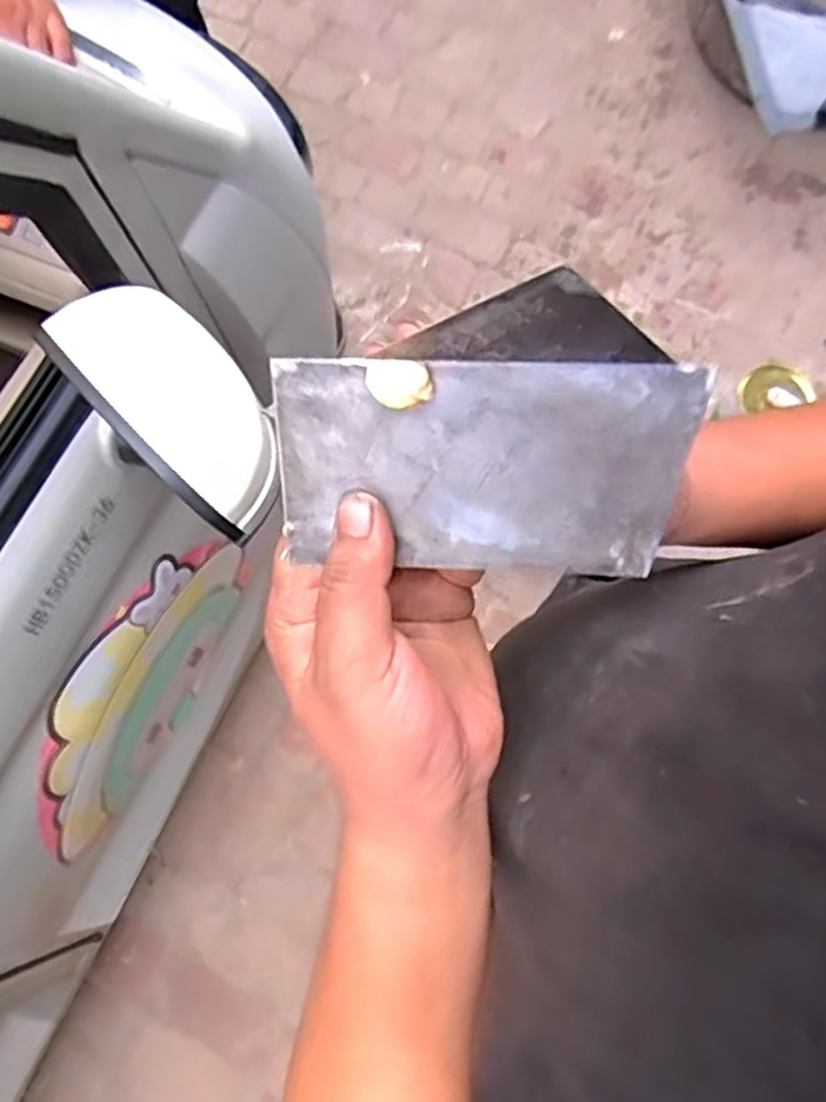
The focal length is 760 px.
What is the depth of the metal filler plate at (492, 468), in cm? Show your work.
Edges: (276, 443), (686, 462)
Actual size ≈ 13.8 cm
Size in the image = sqrt((686 - 276)^2 + (462 - 443)^2) = 410 px
Distance from the camera = focal length * actual size / size in the image = 760 * 13.8 / 410 = 25.6 cm
